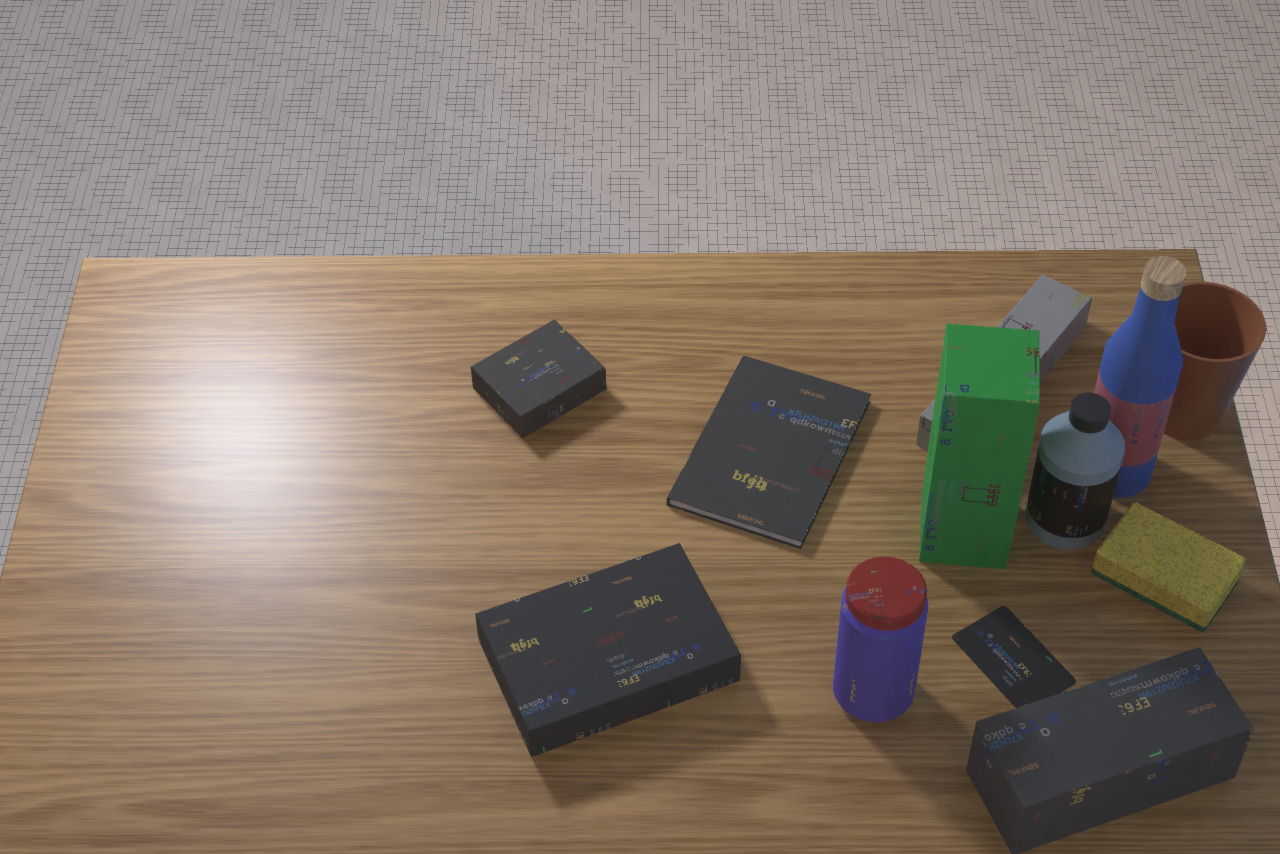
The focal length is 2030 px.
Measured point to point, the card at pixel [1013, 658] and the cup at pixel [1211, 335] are 0.34 metres apart.
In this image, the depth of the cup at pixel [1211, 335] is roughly 1.69 metres.
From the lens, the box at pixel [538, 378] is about 1.71 metres away.
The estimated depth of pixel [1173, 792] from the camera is 1.46 metres.
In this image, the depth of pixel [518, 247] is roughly 3.05 metres.
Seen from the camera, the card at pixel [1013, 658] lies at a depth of 1.55 metres.
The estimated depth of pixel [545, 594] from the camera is 1.56 metres.
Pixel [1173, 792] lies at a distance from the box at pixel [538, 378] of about 0.61 metres.
